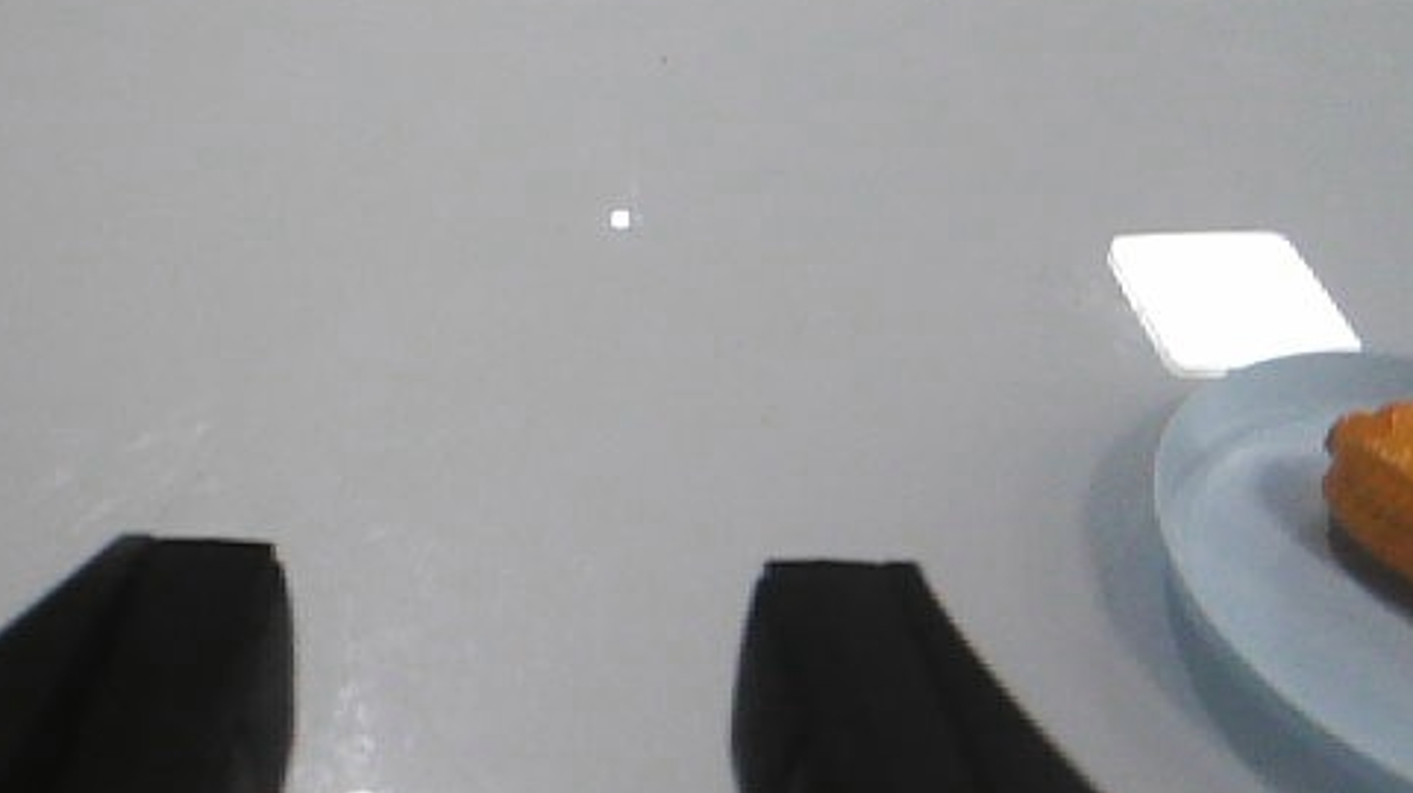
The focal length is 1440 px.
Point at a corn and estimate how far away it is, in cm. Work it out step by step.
Location: (1396, 477)
Opposite edges: (1393, 403), (1393, 568)
Apparent size = 568 - 403 = 165 px
True size: about 4.9 cm
Depth = focal length * true size / apparent size = 1440 * 4.9 / 165 = 42.8 cm
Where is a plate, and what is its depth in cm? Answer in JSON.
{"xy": [1332, 638], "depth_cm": 42.7}
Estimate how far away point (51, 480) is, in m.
0.48
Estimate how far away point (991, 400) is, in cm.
50.5
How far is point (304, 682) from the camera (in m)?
0.42
